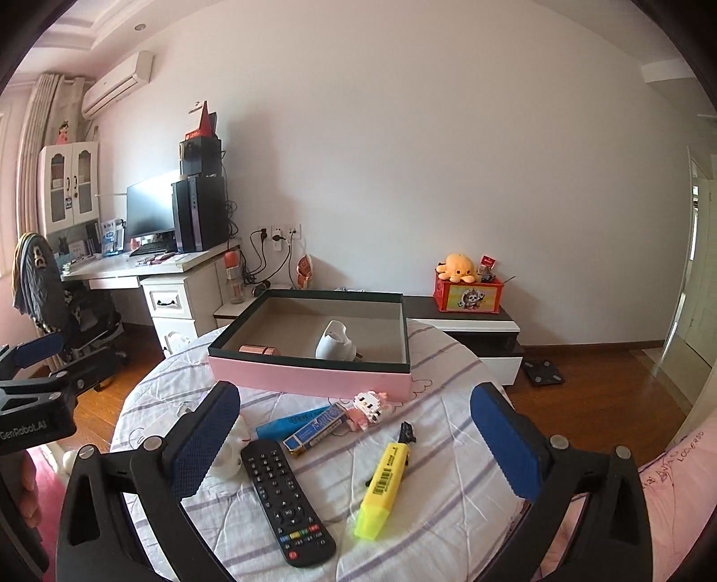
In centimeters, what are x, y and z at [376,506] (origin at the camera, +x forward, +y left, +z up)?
(19.0, -2.0, -17.0)

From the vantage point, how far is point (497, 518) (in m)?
0.173

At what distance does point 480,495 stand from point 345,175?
4.651ft

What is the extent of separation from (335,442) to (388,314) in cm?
31.5

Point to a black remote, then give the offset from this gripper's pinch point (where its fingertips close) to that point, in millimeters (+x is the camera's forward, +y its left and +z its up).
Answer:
(287,502), offset (69, 60, -140)

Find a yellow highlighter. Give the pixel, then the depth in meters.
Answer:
(382, 490), 0.203 meters

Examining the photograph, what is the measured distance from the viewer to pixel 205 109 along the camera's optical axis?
3.256 feet

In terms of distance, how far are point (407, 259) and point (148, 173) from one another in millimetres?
1845

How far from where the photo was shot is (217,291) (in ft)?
4.183

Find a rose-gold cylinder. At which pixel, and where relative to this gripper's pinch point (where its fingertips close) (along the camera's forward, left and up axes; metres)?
(259, 350), offset (0.240, 0.132, -0.025)

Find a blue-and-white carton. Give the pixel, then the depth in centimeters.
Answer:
(316, 430), 27.9 centimeters

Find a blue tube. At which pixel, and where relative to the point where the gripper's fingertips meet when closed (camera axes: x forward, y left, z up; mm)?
(291,423), offset (162, 71, -97)

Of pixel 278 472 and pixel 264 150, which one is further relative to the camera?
pixel 264 150

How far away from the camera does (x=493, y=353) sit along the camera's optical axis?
1.193m

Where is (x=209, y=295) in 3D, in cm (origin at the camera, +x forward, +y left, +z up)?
(121.4, 69.3, 5.3)

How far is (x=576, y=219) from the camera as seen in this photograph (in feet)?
4.034

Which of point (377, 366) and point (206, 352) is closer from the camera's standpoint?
point (377, 366)

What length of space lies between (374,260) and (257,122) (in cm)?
104.1

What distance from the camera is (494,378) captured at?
14.78 inches

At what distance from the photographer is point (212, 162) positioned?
1152 millimetres

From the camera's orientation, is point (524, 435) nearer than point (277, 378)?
Yes

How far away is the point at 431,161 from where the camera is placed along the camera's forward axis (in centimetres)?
124.5
